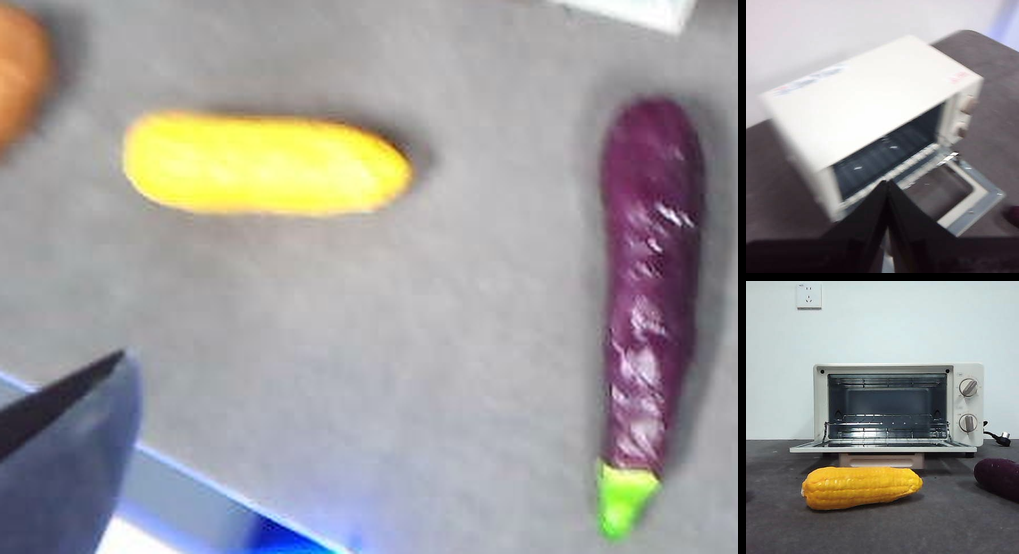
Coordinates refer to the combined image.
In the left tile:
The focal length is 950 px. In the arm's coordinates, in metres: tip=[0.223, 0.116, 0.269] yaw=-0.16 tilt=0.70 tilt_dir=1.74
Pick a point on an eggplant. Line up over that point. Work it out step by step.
Eggplant: at (650, 289)
Where the gripper would land: (647, 439)
Error right in the picture ≈ 0.007 m
Error up in the picture ≈ 0.054 m
Picture right, in the arm's axes = (cos(yaw), sin(yaw)) = (cos(-0.16), sin(-0.16)) = (0.987, -0.159)
Picture up, in the arm's axes = (-sin(yaw), cos(yaw)) = (0.159, 0.987)
Move = error right × picture right + error up × picture up = 0.007 × (0.987, -0.159) + 0.054 × (0.159, 0.987) = (0.015, 0.052) m
Target = tip + move = (0.223, 0.116) + (0.015, 0.052) = (0.238, 0.168) m
Distance to move = √(0.015² + 0.052²) = 0.054 m
Lined up to begin with (within 0.02 m)? 0.054 ≥ 0.02, so no
